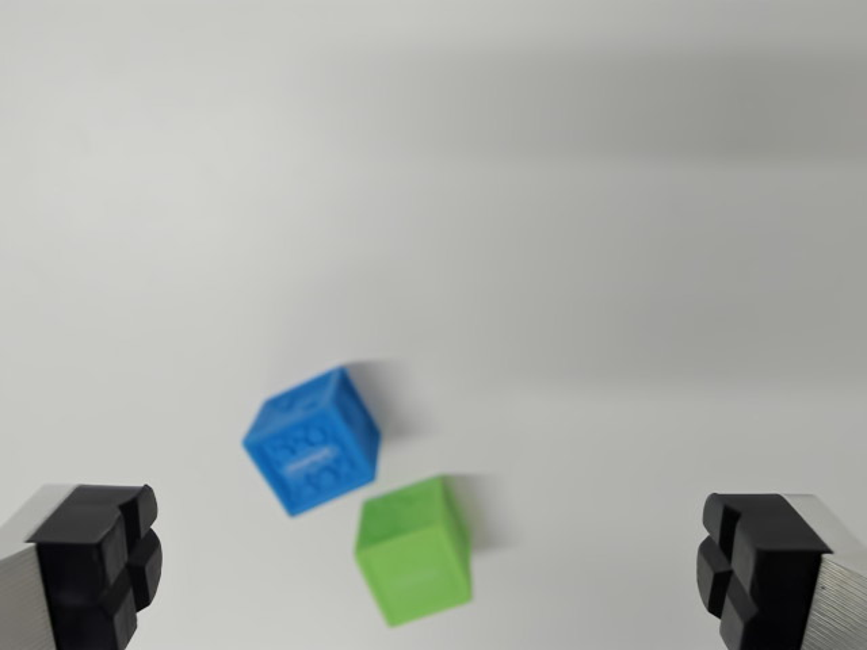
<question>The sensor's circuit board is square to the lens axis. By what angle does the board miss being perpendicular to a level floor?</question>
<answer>72°</answer>
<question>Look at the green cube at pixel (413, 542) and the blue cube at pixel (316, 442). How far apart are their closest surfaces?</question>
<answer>32 mm</answer>
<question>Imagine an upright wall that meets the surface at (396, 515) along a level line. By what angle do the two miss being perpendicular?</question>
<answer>89°</answer>
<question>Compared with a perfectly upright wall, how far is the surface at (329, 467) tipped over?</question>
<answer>88°</answer>
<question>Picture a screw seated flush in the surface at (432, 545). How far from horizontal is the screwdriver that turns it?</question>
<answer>85°</answer>
